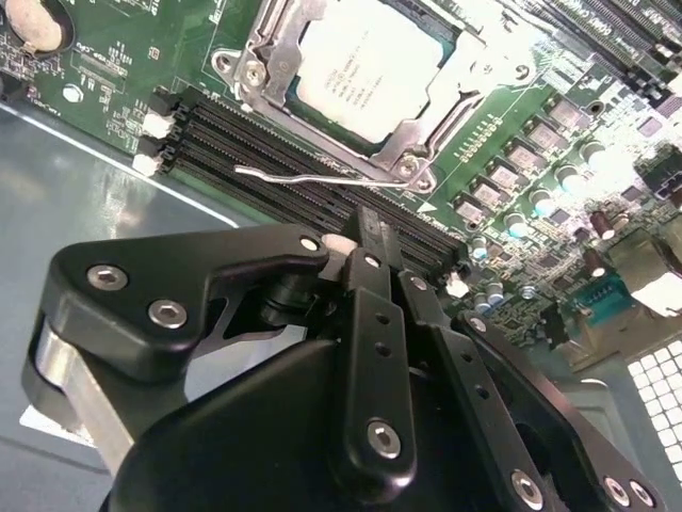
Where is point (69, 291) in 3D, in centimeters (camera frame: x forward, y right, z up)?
(6.7, -4.3, -0.6)

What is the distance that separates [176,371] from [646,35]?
17.0cm

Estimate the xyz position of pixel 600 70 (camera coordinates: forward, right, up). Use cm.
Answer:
(14.7, 9.2, 6.4)

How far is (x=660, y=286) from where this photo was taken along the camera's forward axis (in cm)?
16.9

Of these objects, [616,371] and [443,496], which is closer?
[443,496]

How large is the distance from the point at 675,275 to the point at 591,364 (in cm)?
6.1

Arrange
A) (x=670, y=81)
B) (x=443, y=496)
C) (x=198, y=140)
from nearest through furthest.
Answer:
(x=443, y=496) → (x=670, y=81) → (x=198, y=140)

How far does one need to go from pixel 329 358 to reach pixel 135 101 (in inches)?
5.92

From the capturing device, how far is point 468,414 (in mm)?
79

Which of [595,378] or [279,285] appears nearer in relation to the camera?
[279,285]

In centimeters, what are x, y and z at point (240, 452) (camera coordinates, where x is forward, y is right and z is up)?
(6.1, -1.4, -2.9)

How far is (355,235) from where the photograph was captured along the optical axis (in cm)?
14.7

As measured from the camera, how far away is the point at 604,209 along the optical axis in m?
0.18

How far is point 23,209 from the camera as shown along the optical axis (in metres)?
0.18

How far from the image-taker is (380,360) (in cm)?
8.2

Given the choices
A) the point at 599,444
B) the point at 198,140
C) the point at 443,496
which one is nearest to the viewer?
the point at 443,496

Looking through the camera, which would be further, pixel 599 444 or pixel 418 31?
pixel 418 31

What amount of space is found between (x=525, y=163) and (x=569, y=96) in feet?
0.09

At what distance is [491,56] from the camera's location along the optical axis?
14.4 centimetres

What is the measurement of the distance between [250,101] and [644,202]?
16.9 centimetres

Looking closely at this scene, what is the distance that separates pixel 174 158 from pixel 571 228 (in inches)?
7.10

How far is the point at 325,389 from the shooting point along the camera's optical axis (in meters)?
0.08

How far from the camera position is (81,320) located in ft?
0.22
